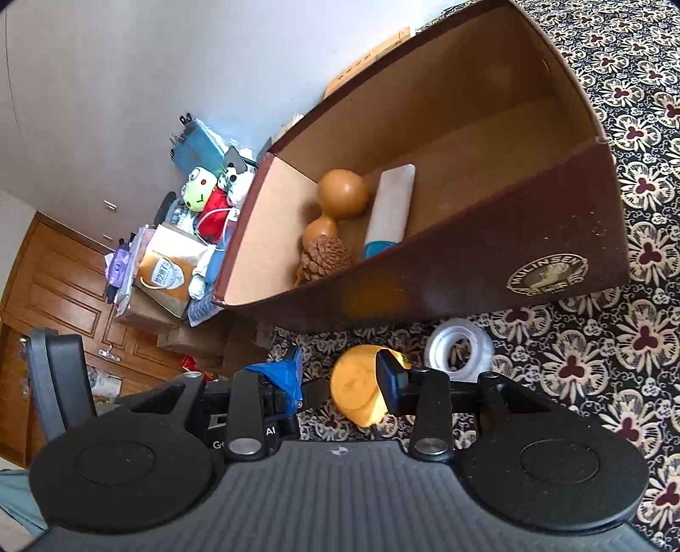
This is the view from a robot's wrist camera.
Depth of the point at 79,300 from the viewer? 176.8 centimetres
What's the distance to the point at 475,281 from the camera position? 14.6 centimetres
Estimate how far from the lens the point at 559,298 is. 14.9 centimetres
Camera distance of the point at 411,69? 22.6 centimetres
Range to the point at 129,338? 198.0 centimetres
